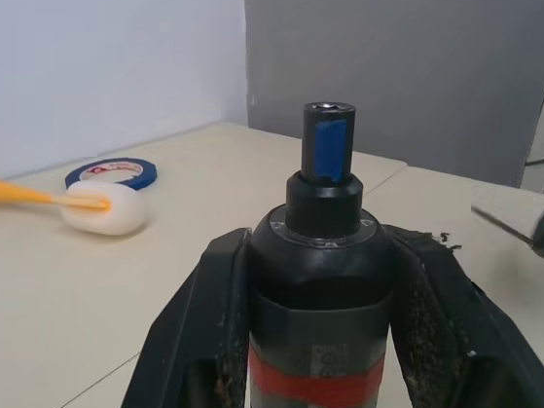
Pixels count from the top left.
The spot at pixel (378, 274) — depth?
7.5 cm.
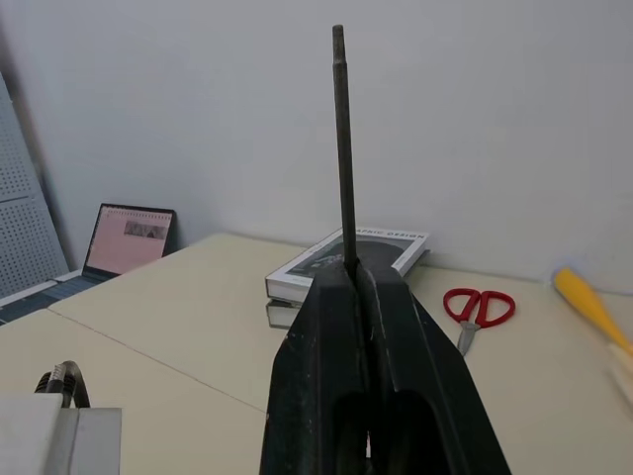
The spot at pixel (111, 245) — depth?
110.5 cm.
